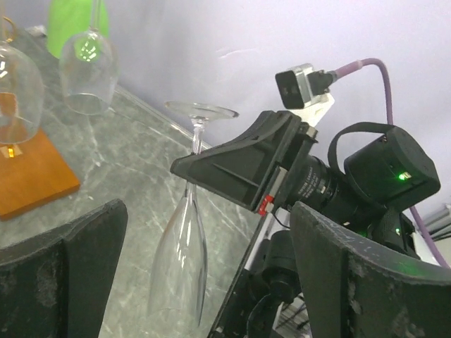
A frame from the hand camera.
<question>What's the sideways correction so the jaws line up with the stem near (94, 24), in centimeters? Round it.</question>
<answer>15cm to the left, roughly.</answer>
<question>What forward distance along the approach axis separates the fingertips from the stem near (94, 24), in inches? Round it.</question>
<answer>11in ahead.</answer>
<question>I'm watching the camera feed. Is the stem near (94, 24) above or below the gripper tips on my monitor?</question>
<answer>In the camera image, the stem near (94, 24) is above the gripper tips.</answer>
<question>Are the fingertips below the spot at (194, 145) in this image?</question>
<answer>Yes.</answer>
